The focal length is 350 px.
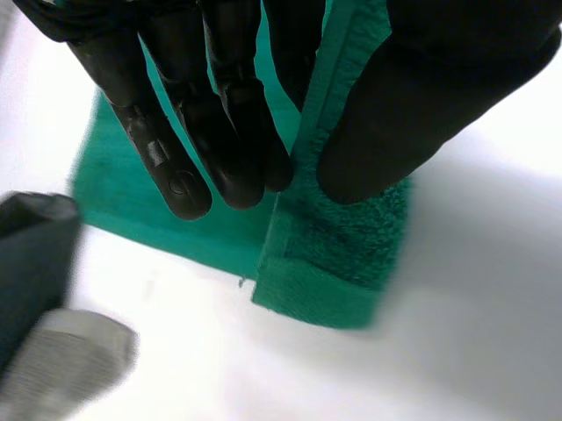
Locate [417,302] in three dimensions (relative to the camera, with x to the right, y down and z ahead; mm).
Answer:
(83, 54, 210)

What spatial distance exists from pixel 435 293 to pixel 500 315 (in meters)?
0.035

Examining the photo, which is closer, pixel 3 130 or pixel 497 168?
pixel 497 168

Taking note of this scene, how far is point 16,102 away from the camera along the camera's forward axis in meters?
0.525

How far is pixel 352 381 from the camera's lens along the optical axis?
0.706 feet

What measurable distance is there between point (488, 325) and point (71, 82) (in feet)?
1.747

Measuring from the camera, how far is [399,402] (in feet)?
0.661

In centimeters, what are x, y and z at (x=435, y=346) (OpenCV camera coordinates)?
(9.0, 7.8, 20.1)

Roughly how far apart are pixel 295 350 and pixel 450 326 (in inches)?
4.00

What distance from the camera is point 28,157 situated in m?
0.471

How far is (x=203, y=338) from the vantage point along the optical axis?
0.280 meters

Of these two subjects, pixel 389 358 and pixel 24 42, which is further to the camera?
pixel 24 42

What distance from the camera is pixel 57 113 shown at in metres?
0.458

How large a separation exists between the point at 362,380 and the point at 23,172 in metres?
0.507

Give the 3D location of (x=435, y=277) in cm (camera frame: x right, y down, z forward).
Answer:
(9.3, 3.9, 20.9)

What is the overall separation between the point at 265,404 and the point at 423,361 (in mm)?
114

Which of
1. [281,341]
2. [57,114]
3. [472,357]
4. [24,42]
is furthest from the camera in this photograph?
[24,42]

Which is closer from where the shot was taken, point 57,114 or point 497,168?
point 497,168

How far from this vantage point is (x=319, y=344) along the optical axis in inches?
9.17

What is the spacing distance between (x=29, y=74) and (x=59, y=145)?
16.5cm

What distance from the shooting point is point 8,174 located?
0.490m

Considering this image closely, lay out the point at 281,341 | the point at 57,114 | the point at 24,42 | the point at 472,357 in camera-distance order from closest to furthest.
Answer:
the point at 472,357 → the point at 281,341 → the point at 57,114 → the point at 24,42

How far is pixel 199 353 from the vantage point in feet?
0.916
